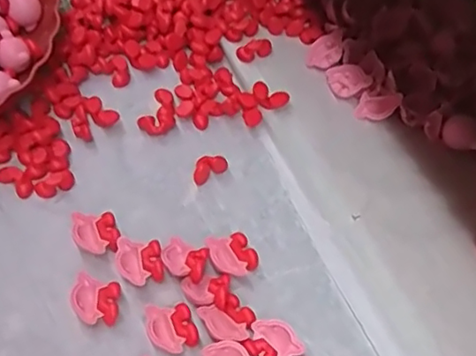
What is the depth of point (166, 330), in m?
0.396
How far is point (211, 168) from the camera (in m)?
0.462
